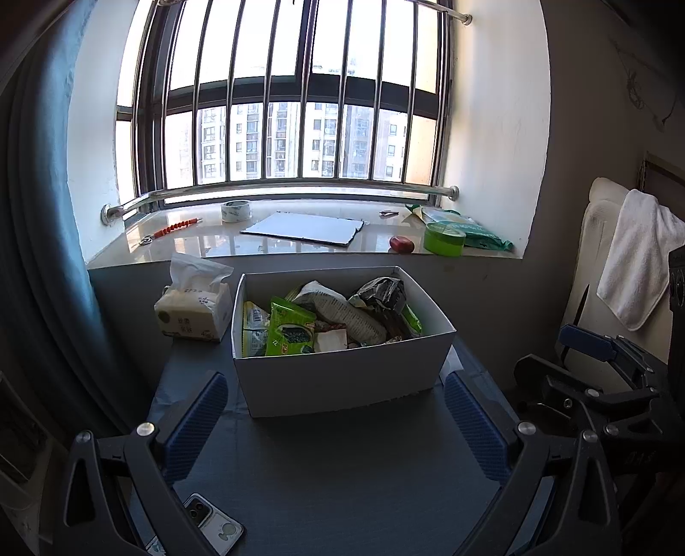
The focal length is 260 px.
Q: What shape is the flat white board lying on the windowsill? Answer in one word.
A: Rectangular
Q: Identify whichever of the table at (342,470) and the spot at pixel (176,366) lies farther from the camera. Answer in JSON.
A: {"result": "spot at pixel (176,366)"}
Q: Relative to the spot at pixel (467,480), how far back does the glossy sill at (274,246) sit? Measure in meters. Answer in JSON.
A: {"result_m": 0.300}
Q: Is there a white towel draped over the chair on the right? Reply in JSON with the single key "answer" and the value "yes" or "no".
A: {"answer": "yes"}
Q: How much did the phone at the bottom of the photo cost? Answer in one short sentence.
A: I can't tell its price from the photo.
